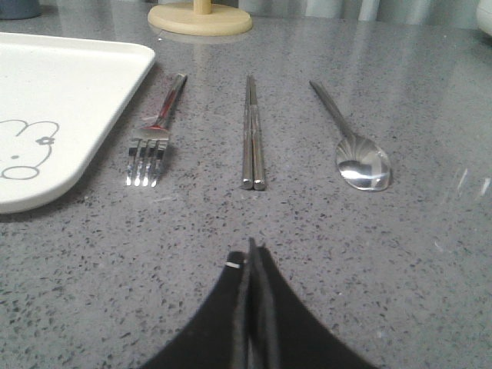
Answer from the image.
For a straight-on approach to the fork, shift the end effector 7 cm to the left and 1 cm up.
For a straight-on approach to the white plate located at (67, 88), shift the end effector 16 cm to the left and 3 cm up.
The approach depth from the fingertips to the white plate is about 23 cm.
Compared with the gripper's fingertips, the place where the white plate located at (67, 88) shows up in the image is higher.
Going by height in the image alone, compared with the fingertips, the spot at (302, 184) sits higher.
